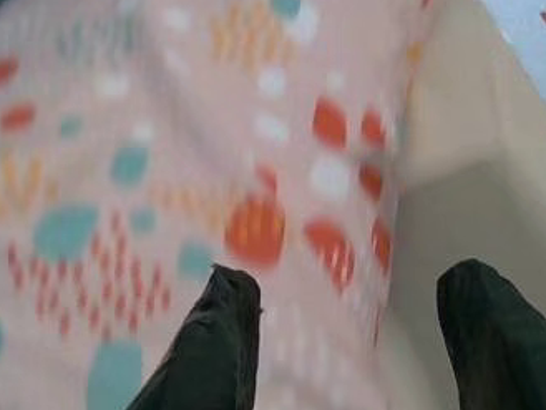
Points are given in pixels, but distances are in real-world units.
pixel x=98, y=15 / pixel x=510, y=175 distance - 28.2 cm.
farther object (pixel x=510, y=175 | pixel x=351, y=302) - Pixel x=510, y=175.
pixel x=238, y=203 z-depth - 31.8 cm.
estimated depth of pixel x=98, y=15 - 41.8 cm.
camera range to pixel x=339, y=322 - 30.0 cm.
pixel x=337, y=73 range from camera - 40.9 cm.
